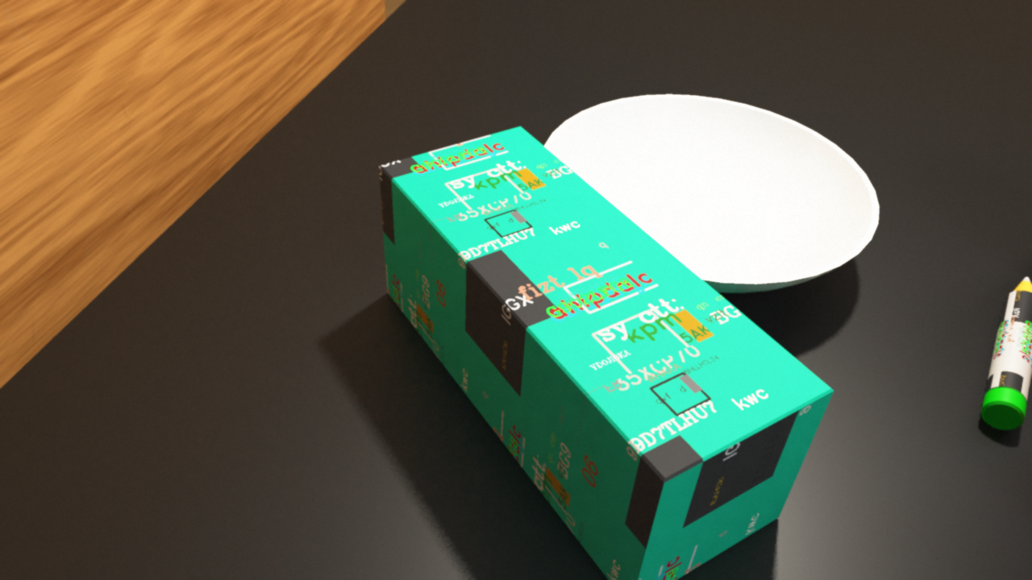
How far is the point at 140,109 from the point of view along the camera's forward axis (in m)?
0.620

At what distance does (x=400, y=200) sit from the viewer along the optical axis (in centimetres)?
35.2

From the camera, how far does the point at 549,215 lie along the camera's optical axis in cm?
33.9

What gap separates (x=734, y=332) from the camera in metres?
0.293

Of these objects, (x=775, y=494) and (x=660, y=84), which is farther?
(x=660, y=84)

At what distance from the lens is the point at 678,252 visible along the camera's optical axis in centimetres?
43.6

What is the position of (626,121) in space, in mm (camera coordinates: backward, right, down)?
(-491, 64, -97)

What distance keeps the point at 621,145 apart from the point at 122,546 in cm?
32.4

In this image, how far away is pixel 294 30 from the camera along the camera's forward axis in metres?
0.807

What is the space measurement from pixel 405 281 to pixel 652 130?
0.196 m

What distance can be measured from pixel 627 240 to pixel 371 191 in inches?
7.52

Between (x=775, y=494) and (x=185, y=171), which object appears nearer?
(x=775, y=494)

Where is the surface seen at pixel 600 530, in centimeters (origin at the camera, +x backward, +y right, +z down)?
(-29.1, 2.9, 8.2)

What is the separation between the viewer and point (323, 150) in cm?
50.0

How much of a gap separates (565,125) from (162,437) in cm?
25.8

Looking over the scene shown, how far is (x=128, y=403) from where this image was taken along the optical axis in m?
0.348

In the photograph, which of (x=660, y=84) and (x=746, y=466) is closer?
(x=746, y=466)
